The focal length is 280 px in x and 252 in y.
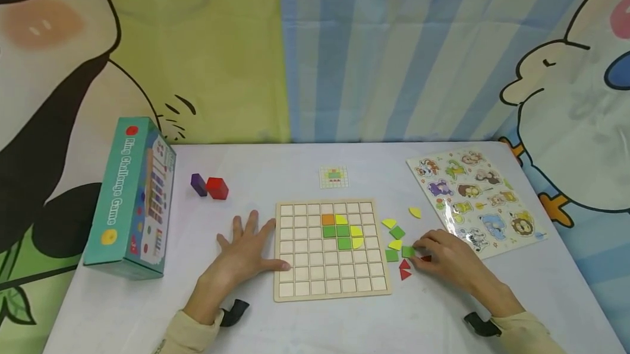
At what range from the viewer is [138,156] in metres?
0.508

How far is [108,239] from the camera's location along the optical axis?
422 millimetres

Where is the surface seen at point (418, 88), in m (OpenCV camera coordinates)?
(0.233, -0.221, 0.614)

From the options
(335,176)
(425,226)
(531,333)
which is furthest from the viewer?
(335,176)

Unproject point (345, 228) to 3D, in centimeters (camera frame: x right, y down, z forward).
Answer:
(6.6, 12.2, 58.8)

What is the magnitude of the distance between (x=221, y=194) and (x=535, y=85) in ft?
2.562

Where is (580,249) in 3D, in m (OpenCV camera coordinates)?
(0.580, 0.177, 0.574)

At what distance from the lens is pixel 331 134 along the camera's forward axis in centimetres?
71.2

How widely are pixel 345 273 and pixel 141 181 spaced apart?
0.410m

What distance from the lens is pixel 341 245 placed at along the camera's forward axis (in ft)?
1.860

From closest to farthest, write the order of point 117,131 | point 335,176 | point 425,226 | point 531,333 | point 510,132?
point 531,333 → point 117,131 → point 425,226 → point 335,176 → point 510,132

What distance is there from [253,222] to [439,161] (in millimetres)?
490

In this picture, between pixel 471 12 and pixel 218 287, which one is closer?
pixel 218 287

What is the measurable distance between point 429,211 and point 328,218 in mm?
233

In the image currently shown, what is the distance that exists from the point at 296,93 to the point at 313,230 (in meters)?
0.320

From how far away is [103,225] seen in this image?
1.418 feet

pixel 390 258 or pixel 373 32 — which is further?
pixel 390 258

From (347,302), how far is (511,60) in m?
0.633

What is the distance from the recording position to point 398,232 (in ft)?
1.929

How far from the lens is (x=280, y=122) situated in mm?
668

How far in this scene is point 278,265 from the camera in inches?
20.62

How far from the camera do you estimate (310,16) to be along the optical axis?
45.0 centimetres

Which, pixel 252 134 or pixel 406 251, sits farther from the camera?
pixel 252 134
